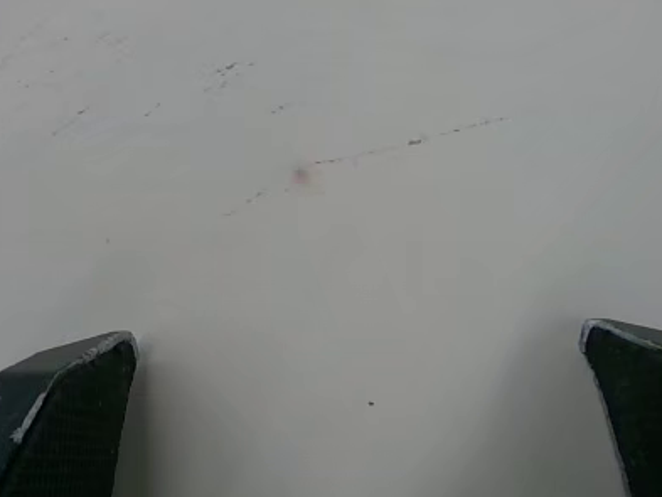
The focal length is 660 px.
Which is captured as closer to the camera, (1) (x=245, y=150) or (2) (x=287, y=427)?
(2) (x=287, y=427)

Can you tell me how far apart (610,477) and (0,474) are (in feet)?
0.259

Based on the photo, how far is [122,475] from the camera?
95 millimetres

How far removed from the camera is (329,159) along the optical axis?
0.401 ft

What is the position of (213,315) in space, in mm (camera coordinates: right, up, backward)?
(-20, -11, -108)

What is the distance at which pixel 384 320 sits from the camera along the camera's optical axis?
0.346ft

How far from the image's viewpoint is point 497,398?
9.8cm

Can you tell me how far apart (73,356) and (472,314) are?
60 millimetres

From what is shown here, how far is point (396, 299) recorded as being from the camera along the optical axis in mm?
107

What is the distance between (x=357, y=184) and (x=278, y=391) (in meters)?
0.040

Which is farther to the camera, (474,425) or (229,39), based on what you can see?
(229,39)

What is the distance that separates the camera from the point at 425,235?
0.371 feet

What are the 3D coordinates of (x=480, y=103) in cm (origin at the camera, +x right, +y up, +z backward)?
(2.7, 2.6, -12.4)

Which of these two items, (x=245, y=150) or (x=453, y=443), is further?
(x=245, y=150)

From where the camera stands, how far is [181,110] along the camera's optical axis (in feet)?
0.430

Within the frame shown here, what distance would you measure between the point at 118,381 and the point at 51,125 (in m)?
0.071

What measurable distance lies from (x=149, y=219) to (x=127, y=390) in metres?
0.037

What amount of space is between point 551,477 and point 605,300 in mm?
29

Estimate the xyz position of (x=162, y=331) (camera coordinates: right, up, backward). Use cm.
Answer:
(-2.8, -1.4, -10.8)

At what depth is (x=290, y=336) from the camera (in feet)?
0.345

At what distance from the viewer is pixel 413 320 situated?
0.345 feet
